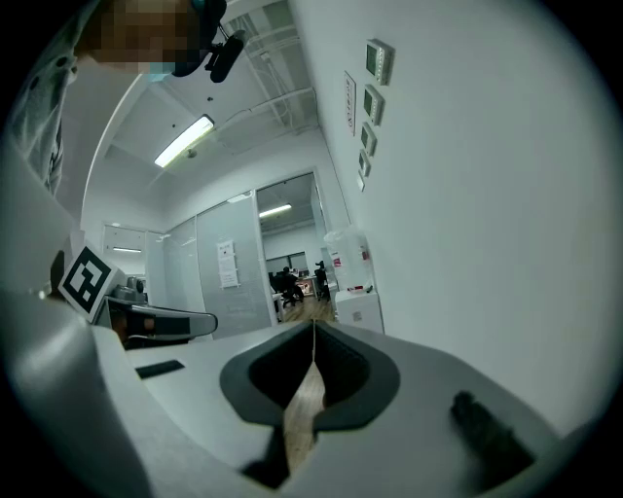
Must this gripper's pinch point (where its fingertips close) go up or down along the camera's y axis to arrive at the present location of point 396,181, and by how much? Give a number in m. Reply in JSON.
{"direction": "up", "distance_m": 0.236}

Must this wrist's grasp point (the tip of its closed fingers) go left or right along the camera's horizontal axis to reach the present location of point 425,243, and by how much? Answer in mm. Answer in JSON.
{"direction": "right", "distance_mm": 255}

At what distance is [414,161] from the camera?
0.801 ft

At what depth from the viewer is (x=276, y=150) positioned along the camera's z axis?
2.05m

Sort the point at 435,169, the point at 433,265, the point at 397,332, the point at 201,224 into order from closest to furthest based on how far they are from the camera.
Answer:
the point at 435,169 → the point at 433,265 → the point at 397,332 → the point at 201,224

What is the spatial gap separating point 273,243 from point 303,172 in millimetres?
2912

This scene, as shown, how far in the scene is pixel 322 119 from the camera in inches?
55.01

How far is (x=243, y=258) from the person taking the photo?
195.4cm

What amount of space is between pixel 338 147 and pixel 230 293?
225.1 centimetres

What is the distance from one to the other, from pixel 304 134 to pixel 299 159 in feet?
1.68

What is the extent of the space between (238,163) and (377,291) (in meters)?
2.77

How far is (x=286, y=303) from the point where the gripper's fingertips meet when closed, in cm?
476.2

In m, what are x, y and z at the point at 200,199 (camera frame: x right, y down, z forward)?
(-2.143, -0.914, 2.248)

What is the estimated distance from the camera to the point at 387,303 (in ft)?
2.31

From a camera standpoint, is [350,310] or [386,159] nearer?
[386,159]

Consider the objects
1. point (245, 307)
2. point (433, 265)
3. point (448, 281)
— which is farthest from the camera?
point (245, 307)

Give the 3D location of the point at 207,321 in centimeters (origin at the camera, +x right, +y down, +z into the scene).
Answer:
(-13.7, 9.3, 15.2)

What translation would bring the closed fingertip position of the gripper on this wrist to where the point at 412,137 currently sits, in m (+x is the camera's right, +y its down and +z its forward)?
(0.198, -0.273, 0.111)

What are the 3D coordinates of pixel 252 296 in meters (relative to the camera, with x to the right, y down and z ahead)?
(-0.860, 0.647, 1.871)

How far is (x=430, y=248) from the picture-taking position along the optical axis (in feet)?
0.88

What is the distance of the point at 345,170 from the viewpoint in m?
1.06

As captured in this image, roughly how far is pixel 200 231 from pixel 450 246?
9.880ft

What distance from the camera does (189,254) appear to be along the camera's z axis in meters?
2.19

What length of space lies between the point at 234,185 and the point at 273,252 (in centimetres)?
254.7

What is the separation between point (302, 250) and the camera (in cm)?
422.7

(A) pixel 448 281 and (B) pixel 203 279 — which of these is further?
(B) pixel 203 279
